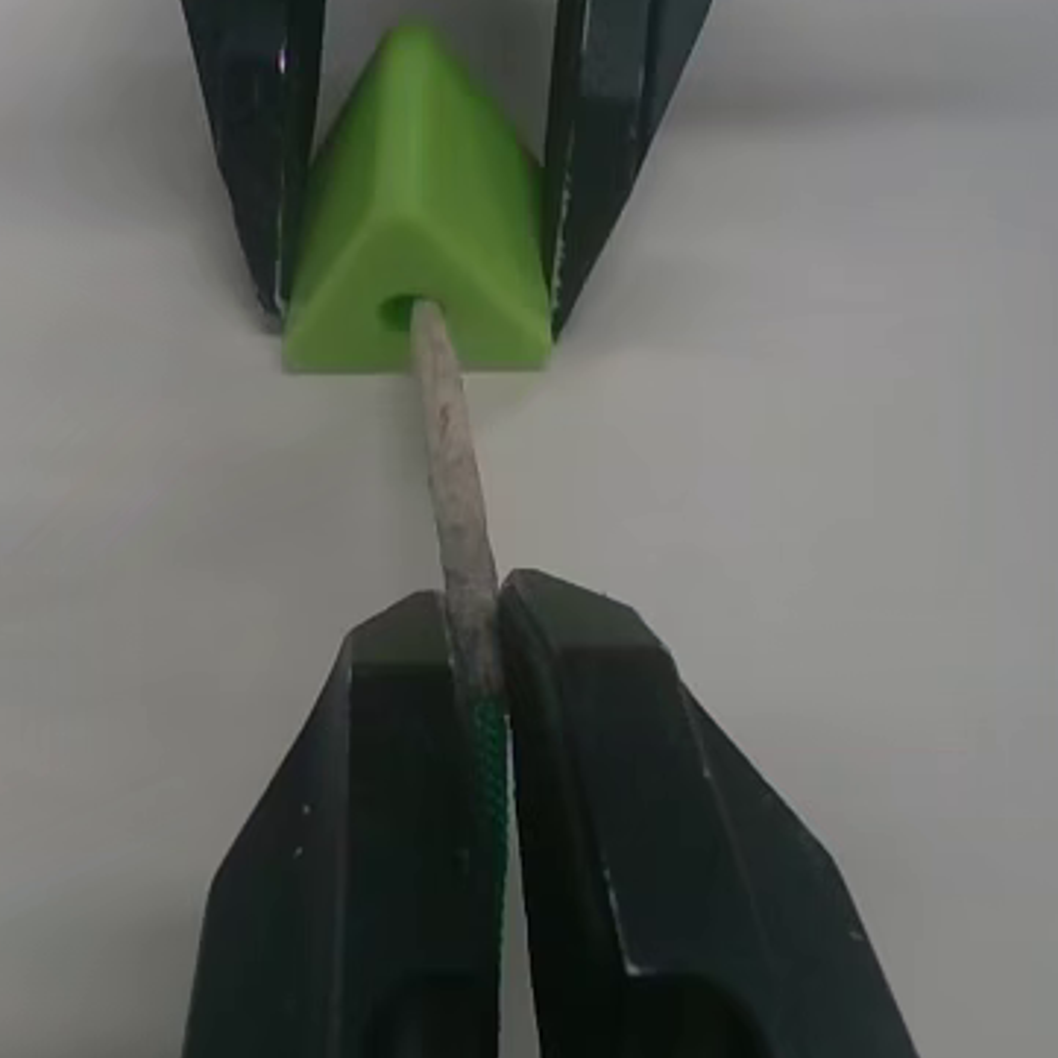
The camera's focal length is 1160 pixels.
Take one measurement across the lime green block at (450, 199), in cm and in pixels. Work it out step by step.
Real size: about 2.6 cm
Opposite edges: (312, 199), (537, 199)
Size in pixels = 537 - 312 = 225 px
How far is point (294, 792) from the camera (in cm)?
7.1
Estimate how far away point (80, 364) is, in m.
0.137
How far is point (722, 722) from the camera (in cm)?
11.0
